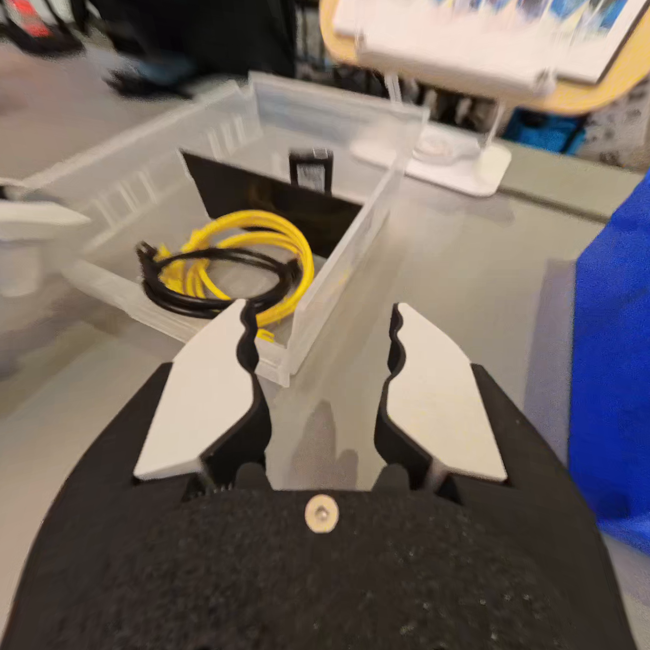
**Question:** Which is nearer to the camera, would you say: the point at <487, 183> or the point at <474, 373>? Answer in a sentence.
**Answer:** The point at <474, 373> is nearer.

**Question:** How far away from the viewer does the point at <150, 153> sit? Tell me briefly.
**Answer:** Approximately 25.3 cm.

**Question:** Depth check: is the point at <244, 447> in front of the point at <0, 296> from the camera's point of view? Write 1 for yes and 0 for no.
**Answer:** 1

**Question:** The point at <370, 404> is less than 10 cm from camera, true? Write 1 for yes and 0 for no.
**Answer:** 0

**Question:** Distance of the point at <22, 318> from the lens? Answer in a sentence.
**Answer:** It's roughly 24.0 cm from the lens.

